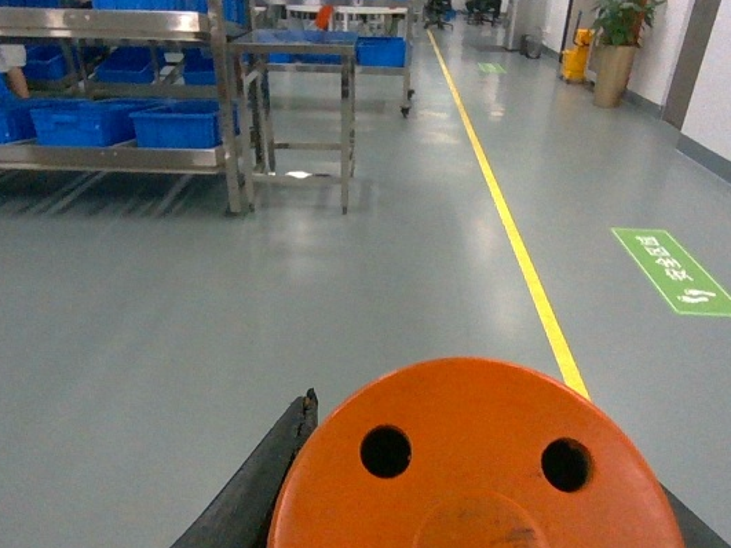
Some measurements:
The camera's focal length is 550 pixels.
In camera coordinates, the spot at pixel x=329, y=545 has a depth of 6.3 centimeters.
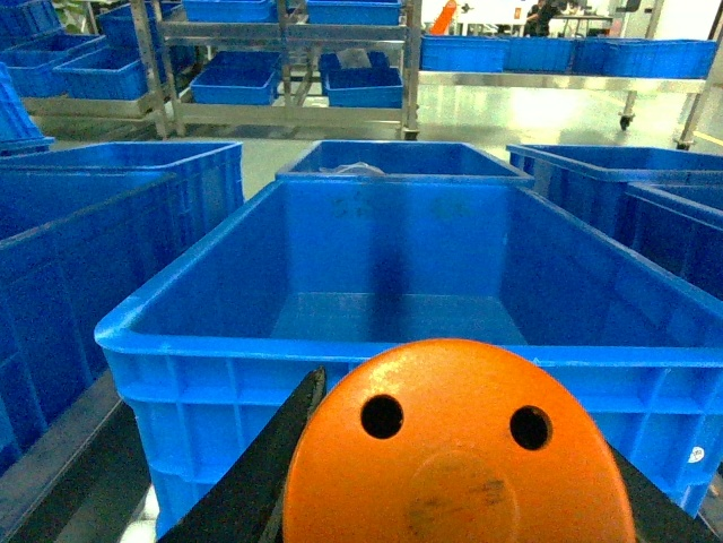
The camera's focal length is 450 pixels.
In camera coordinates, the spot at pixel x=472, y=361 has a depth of 6.7 centimeters.
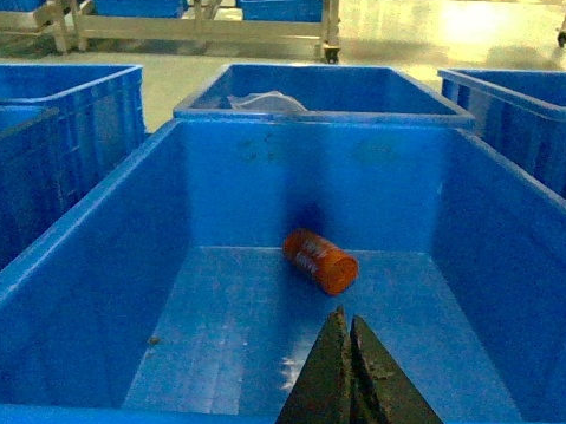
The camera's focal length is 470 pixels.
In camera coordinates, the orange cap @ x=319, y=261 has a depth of 49.5 centimeters.
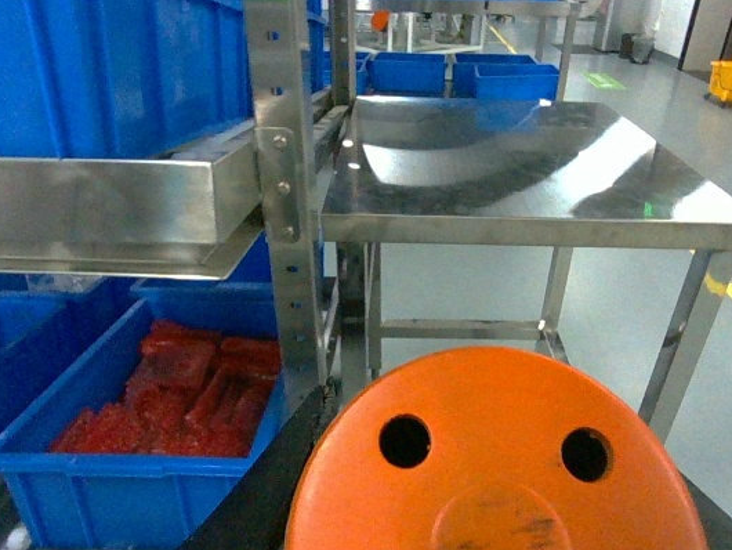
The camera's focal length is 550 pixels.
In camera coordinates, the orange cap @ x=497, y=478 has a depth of 6.7 centimeters.
